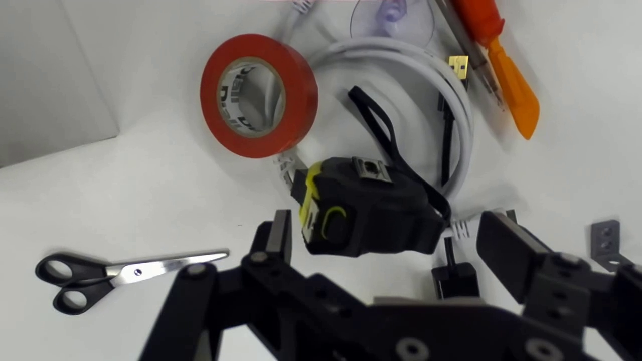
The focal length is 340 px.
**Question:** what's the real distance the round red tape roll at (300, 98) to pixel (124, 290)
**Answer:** ~20.7 centimeters

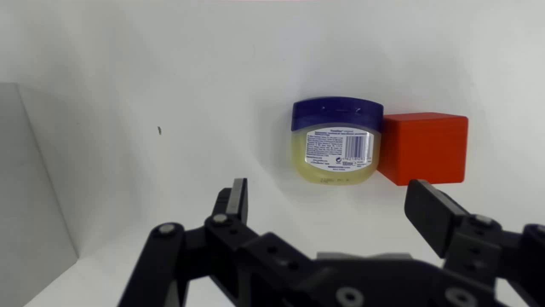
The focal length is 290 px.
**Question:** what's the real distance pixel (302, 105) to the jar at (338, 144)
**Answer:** ~4.0 centimeters

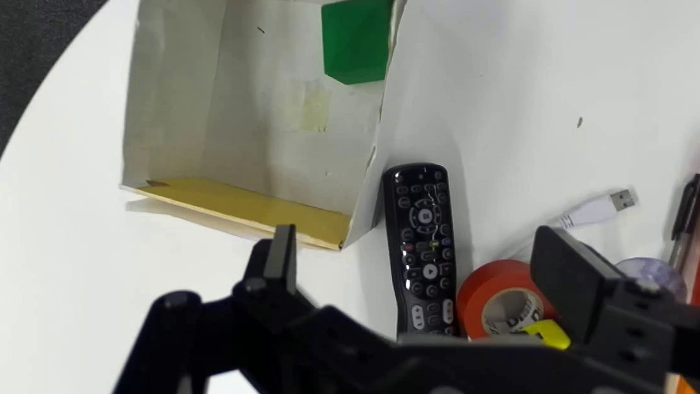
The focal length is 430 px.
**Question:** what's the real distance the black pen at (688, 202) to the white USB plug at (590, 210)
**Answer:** ~5.6 centimeters

